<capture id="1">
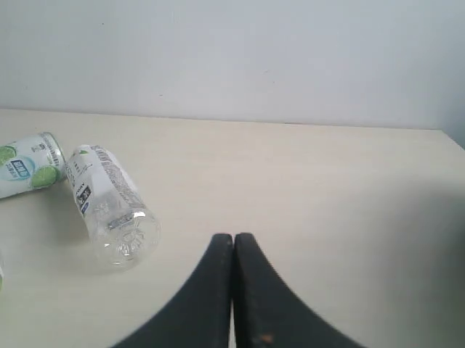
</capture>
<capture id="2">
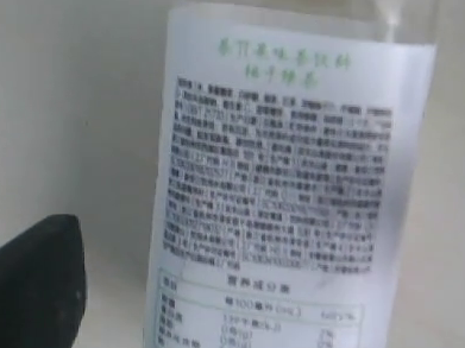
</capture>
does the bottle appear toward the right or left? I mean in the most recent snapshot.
right
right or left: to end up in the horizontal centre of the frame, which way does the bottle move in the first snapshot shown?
right
